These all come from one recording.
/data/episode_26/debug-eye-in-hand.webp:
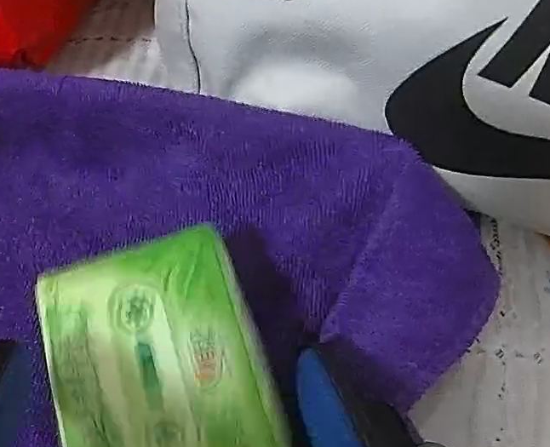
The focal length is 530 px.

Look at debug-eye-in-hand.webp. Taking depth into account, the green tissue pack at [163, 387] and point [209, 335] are 1.7 centimetres apart.
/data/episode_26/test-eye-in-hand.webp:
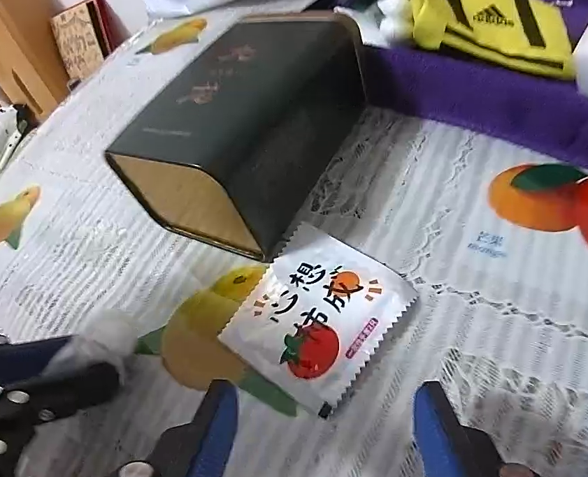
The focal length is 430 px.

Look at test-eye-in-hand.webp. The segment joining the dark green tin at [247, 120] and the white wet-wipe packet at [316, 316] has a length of 8.3 centimetres.
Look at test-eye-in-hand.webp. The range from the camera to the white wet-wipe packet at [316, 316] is 17.0 centimetres.
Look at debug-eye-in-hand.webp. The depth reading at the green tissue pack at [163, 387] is 11.9 centimetres.
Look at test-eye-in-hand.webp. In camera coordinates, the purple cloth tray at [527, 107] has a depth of 17.9 centimetres.
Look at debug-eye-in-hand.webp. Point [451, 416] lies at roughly 14.5 centimetres from the camera.
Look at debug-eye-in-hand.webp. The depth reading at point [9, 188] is 16.7 centimetres.
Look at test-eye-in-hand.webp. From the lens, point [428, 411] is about 9.9 centimetres away.
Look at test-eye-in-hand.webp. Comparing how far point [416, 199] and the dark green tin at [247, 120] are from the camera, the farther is point [416, 199].
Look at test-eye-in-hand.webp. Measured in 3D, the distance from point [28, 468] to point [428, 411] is 19.6 centimetres.
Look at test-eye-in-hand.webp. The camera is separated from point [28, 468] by 16.5 centimetres.
